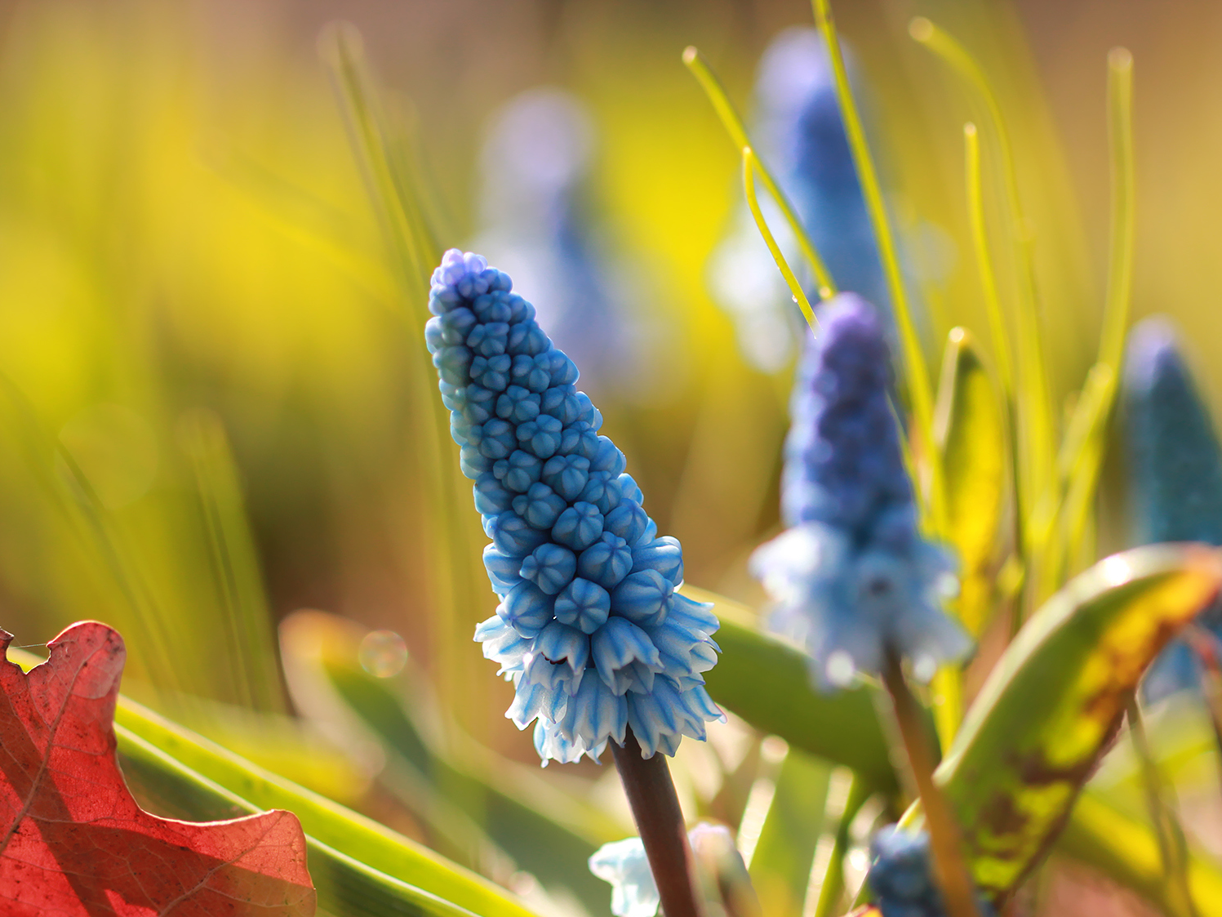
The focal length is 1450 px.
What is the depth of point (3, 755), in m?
0.11
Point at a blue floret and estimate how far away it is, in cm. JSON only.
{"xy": [562, 536], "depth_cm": 10.2}
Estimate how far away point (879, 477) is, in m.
0.09
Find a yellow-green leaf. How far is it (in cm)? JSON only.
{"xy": [1066, 699], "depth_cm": 10.8}
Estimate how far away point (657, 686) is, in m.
0.10
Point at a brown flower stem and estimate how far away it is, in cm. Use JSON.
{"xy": [957, 888], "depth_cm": 9.3}
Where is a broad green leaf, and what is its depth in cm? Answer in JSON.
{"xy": [402, 901], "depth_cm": 11.4}
